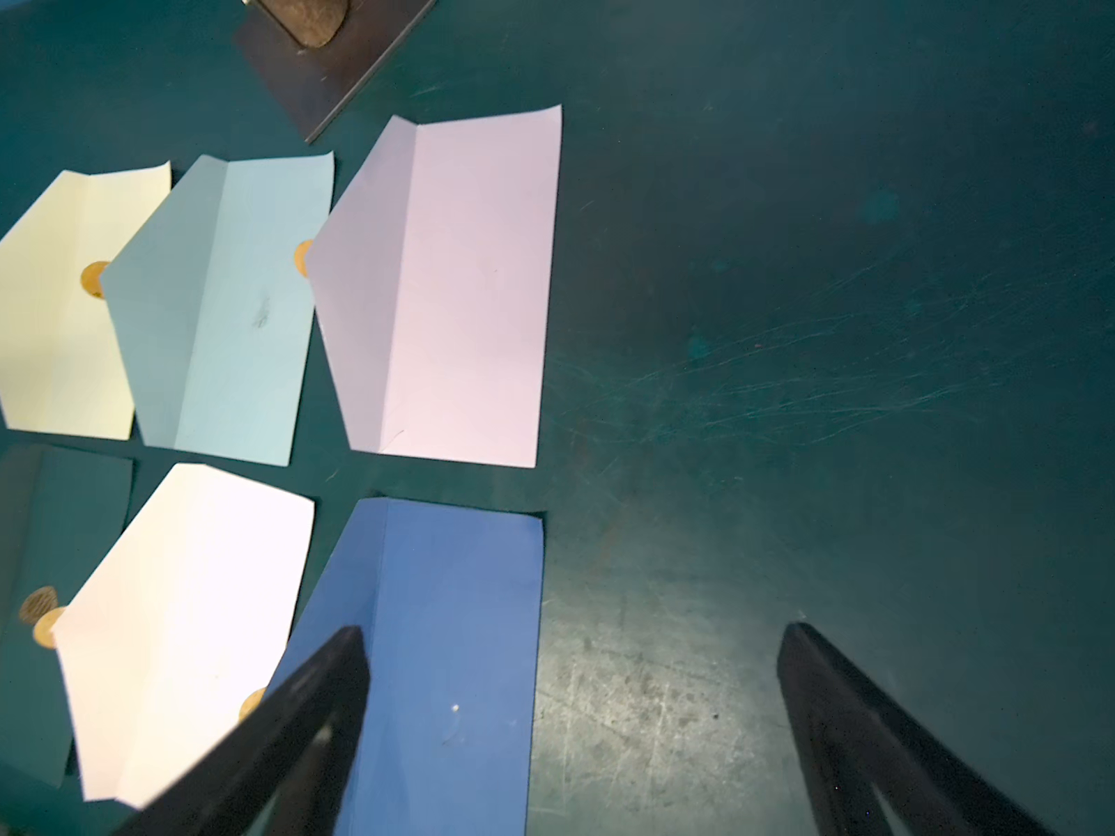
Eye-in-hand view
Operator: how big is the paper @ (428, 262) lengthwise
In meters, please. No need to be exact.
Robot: About 0.22 m.
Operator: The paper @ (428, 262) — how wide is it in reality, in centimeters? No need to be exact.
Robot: Something like 15 cm.
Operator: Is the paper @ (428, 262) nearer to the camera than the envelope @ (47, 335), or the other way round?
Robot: Pretty sure it's the paper.
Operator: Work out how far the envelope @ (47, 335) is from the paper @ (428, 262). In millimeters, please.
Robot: Close to 373 mm.
